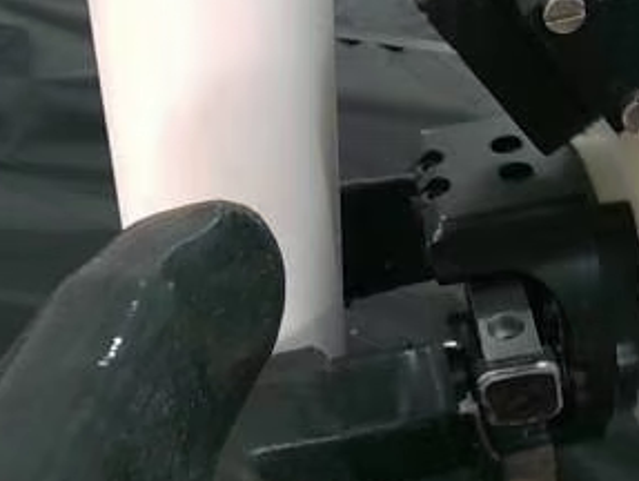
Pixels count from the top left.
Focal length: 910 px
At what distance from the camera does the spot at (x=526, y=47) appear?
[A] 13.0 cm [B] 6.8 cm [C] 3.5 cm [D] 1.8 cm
A
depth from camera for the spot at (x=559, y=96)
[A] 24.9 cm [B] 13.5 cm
B
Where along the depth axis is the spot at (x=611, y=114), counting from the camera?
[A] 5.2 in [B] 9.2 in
A
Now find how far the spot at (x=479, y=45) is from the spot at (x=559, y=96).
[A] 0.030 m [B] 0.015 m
B
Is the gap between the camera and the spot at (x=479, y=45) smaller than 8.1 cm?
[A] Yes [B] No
B
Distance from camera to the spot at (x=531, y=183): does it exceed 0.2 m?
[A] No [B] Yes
A
